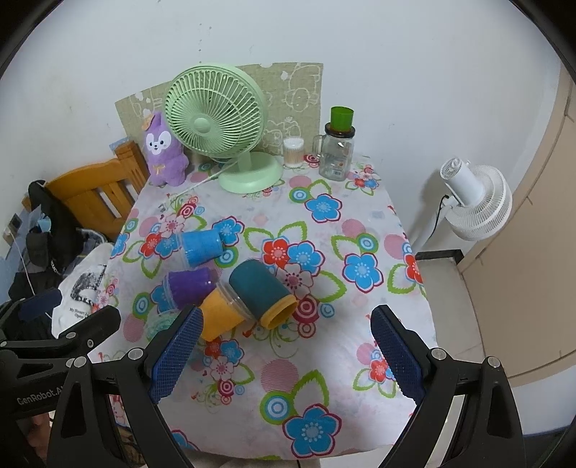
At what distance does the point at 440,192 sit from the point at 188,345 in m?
1.005

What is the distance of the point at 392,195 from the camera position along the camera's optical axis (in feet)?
2.565

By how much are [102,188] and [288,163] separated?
2.339 feet

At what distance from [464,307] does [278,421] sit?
138.7 cm

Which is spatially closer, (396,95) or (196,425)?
(196,425)

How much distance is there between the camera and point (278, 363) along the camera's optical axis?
311 mm

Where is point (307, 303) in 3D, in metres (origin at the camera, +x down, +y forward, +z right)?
(0.097, 0.368, 0.037)

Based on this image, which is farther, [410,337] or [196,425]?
[196,425]

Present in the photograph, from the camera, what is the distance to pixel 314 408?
0.871ft

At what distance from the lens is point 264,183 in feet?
1.767

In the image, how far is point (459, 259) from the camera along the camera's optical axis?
1.155 m

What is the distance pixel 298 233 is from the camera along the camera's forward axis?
0.456 meters

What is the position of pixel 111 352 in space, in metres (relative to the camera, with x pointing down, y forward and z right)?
(0.214, 0.302, -0.351)

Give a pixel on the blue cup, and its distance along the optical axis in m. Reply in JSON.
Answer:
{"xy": [200, 247], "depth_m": 0.383}

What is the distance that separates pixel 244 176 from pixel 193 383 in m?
0.479

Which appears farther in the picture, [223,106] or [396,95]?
[396,95]

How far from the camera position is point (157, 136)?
0.474 meters

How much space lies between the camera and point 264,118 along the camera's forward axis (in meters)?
0.350
